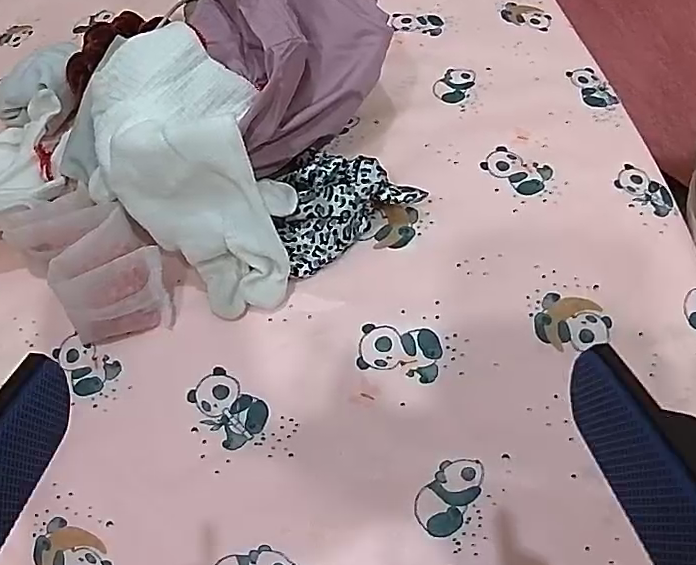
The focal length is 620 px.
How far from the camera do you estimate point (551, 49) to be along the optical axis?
349mm

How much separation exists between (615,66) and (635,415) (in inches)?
20.18

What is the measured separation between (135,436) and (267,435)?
5.4cm

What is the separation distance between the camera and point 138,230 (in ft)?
0.829

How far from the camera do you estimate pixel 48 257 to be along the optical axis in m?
0.259

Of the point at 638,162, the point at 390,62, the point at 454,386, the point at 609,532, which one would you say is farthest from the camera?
the point at 390,62

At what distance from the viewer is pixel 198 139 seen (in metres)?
0.211

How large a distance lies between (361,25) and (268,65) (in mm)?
57

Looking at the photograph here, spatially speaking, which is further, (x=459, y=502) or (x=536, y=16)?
(x=536, y=16)

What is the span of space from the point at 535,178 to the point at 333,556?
0.652 feet

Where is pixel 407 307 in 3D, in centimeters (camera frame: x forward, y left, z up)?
(26.1, -2.5, -1.1)

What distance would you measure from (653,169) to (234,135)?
22.1cm

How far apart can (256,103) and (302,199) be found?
50mm

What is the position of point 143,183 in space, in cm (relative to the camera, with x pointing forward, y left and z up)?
(22.2, 7.7, 3.6)

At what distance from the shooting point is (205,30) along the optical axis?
0.273 meters

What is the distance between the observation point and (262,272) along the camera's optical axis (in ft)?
0.827

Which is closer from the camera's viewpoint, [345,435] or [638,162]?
[345,435]

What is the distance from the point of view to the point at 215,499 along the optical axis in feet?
0.729

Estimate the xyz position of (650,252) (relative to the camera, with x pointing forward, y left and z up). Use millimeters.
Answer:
(268, -143, 10)

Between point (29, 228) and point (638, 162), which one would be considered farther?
point (638, 162)

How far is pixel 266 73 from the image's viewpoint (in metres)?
0.246

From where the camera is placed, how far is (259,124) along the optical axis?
0.243 m

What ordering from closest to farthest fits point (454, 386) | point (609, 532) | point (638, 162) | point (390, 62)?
1. point (609, 532)
2. point (454, 386)
3. point (638, 162)
4. point (390, 62)
